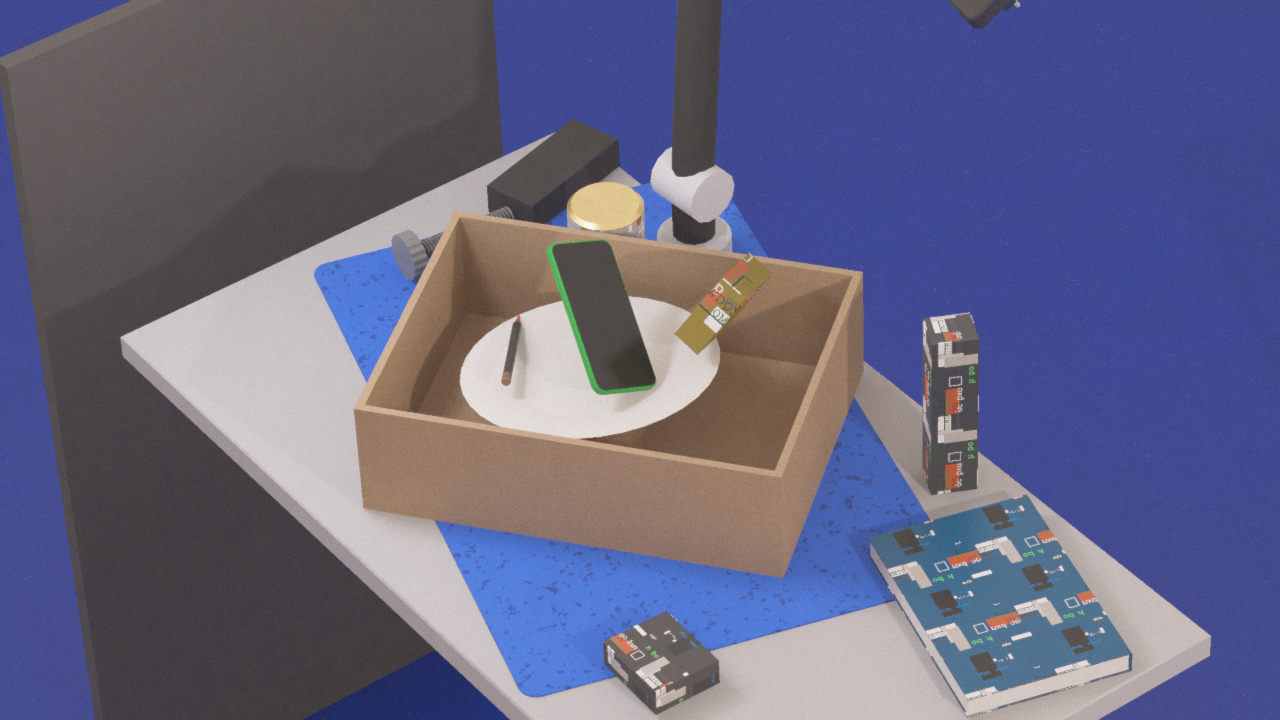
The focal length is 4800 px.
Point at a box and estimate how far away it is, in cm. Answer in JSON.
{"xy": [723, 303], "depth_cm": 438.5}
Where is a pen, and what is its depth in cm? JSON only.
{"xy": [511, 352], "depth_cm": 445.4}
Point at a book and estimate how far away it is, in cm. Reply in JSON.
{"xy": [999, 605], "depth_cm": 426.0}
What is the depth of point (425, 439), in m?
4.346
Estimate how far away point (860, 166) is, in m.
6.042
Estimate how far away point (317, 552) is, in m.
5.180
